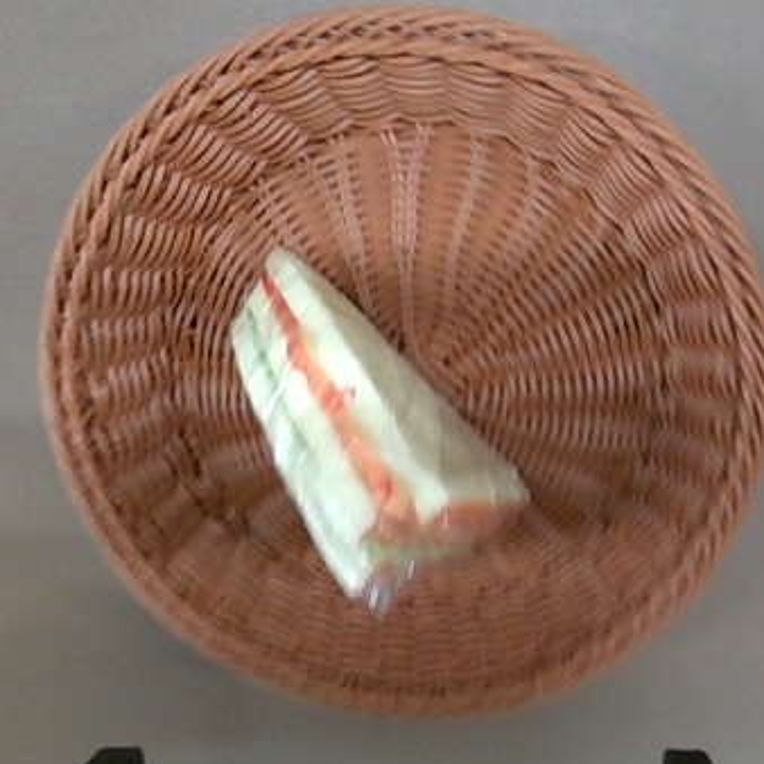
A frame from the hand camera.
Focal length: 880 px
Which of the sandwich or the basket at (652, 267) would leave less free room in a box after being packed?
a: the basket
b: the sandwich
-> a
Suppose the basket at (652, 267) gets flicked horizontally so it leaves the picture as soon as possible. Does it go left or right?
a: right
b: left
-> a
